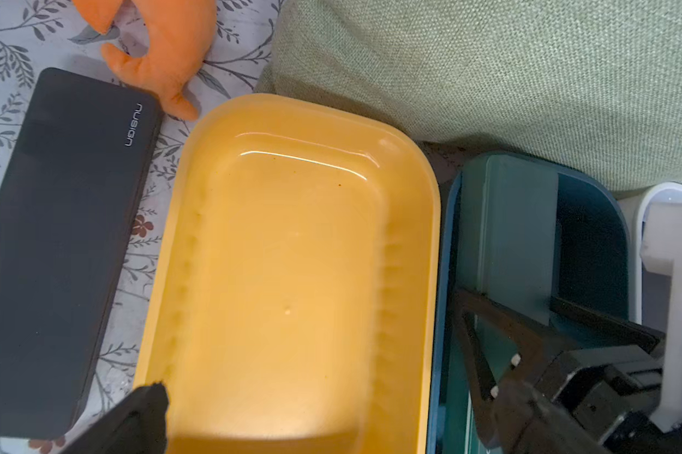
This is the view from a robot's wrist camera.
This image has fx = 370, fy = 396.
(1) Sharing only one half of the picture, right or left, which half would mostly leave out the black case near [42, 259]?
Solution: Right.
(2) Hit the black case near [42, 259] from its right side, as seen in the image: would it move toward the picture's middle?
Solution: No.
